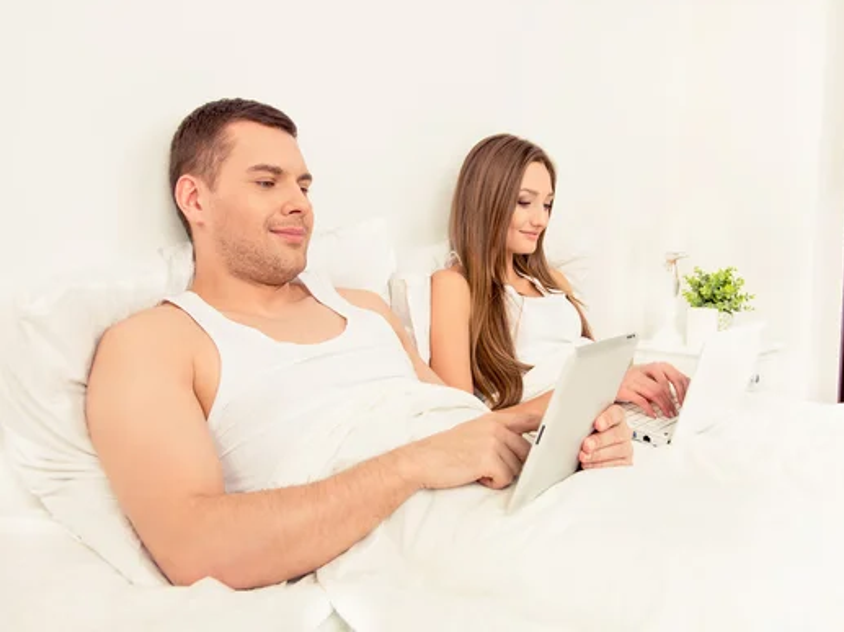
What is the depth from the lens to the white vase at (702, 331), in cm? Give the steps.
Edges: (698, 307), (698, 350)
Real span across the view ≈ 16.5 cm
Apparent span = 350 - 307 = 43 px
Focal length ≈ 710 px
Depth = focal length · real span / apparent span = 710 · 16.5 / 43 = 272.4 cm
